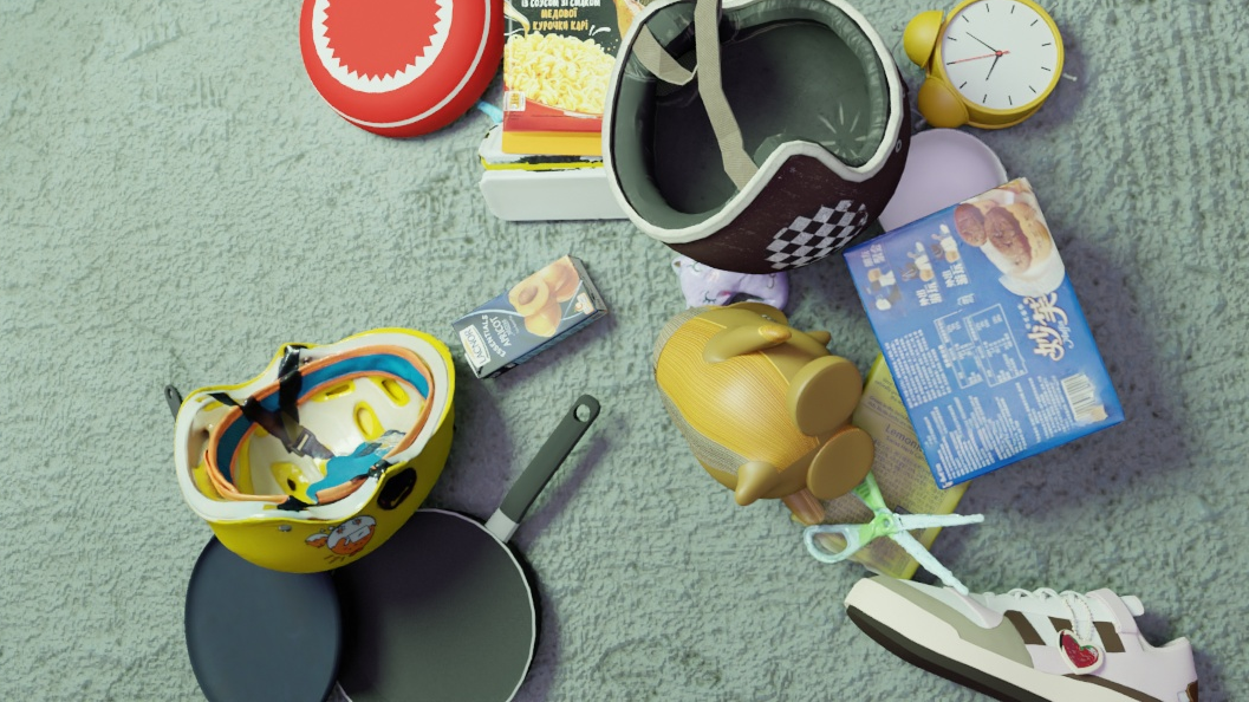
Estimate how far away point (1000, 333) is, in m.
0.83
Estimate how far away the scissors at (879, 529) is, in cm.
86.8
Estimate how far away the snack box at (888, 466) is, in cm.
93.5
